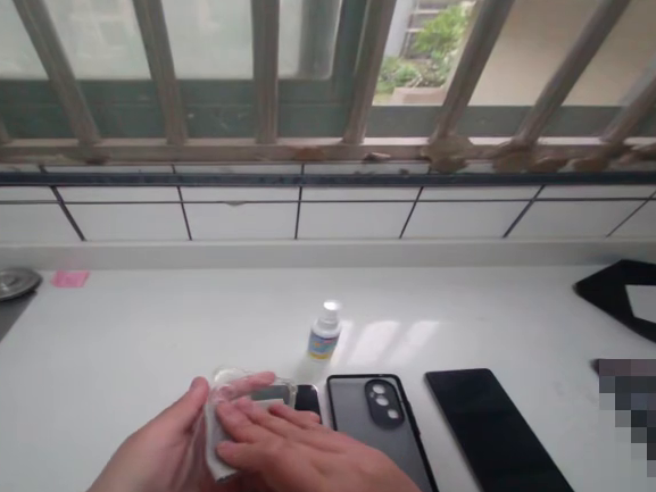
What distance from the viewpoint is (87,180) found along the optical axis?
0.410 meters

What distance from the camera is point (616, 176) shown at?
0.523 m

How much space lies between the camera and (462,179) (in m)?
0.491

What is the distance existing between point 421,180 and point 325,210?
0.406ft

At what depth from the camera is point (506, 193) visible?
0.519 m

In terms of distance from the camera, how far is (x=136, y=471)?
0.173m

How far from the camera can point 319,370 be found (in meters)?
0.377

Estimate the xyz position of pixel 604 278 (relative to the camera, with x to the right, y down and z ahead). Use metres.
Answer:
(0.385, 0.068, 0.587)

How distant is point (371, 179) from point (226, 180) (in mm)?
174

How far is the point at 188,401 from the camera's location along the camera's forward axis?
0.229 metres

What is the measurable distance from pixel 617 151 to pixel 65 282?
0.725 m

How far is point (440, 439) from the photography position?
324mm

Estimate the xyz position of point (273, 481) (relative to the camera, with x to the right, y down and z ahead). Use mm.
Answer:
(-28, 170, 173)

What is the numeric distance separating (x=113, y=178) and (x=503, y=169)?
45.8 cm

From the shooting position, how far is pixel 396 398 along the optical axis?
0.358 meters

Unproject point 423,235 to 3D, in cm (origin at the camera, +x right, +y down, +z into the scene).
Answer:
(13.1, -1.6, 55.9)

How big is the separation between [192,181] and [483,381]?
441 mm
